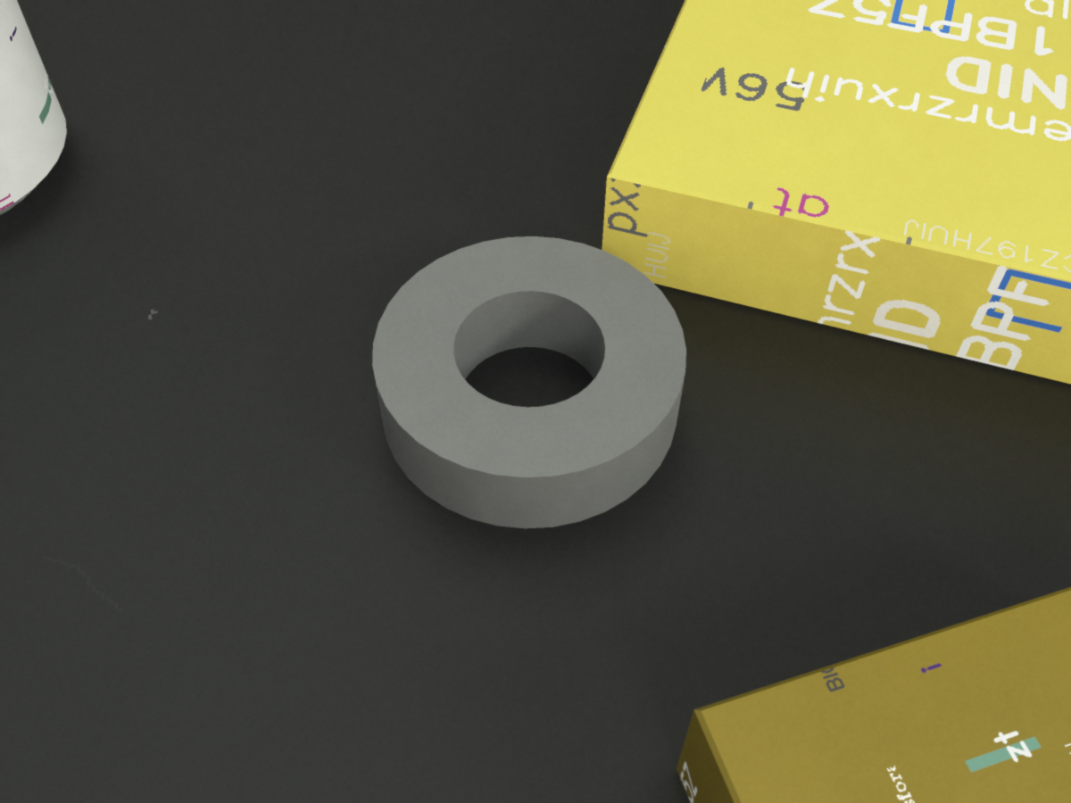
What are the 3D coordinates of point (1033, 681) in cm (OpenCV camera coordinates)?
(8.0, 4.5, 18.1)

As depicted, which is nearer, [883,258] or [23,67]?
[883,258]

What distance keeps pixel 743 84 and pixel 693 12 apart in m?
0.03

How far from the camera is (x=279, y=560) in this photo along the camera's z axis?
0.745 feet

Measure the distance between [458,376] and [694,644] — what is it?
7.2cm

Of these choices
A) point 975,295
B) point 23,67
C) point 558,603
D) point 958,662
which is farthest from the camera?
point 23,67

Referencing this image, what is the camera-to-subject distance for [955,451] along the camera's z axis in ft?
0.80

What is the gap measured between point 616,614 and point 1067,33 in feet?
0.62

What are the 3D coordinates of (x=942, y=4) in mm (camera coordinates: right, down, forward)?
(106, -103, 291)

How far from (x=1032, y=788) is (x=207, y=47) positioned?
28.7 centimetres

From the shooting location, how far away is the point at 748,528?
23.2cm

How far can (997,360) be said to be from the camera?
0.26m

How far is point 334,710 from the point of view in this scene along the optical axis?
0.21m

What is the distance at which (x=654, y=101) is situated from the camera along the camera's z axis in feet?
0.88

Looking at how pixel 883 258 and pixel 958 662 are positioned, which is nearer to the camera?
pixel 958 662

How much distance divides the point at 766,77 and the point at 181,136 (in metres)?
0.16

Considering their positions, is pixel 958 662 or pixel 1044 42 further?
pixel 1044 42

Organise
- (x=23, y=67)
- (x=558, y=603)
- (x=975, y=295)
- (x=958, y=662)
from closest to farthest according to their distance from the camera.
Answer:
(x=958, y=662) < (x=558, y=603) < (x=975, y=295) < (x=23, y=67)

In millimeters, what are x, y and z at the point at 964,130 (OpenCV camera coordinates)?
(99, -63, 260)

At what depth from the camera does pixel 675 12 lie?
34.3 centimetres

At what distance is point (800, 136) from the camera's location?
0.26m

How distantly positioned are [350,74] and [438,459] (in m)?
0.15

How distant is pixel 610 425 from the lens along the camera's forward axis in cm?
22.4
